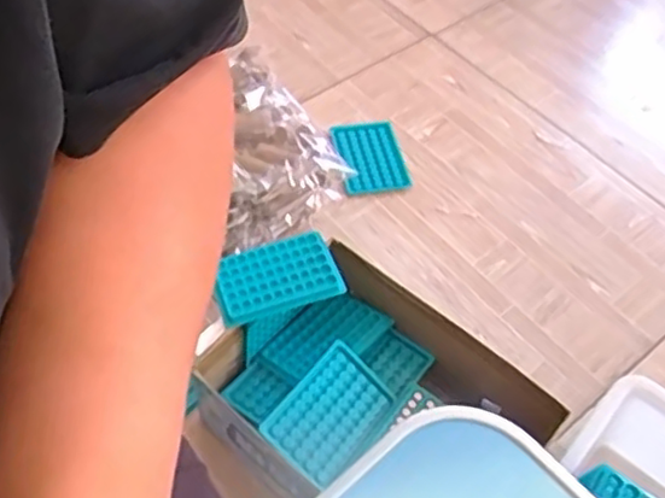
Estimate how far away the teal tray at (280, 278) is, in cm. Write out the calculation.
Endpoints: (214, 296), (334, 259)
Actual size ≈ 13.7 cm
Apparent size = √((334 - 214)² + (296 - 259)²) = 126 px
Focal length ≈ 750 px
Depth = focal length × actual size / apparent size = 750 × 13.7 / 126 = 81.5 cm
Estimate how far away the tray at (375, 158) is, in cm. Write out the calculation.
Endpoints: (357, 123), (379, 193)
Actual size ≈ 10.8 cm
Apparent size = √((379 - 357)² + (193 - 123)²) = 73 px
Depth = focal length × actual size / apparent size = 750 × 10.8 / 73 = 111.0 cm
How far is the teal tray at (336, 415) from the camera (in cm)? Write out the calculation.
Endpoints: (285, 460), (373, 372)
Actual size ≈ 13.0 cm
Apparent size = √((373 - 285)² + (460 - 372)²) = 124 px
Depth = focal length × actual size / apparent size = 750 × 13.0 / 124 = 78.6 cm
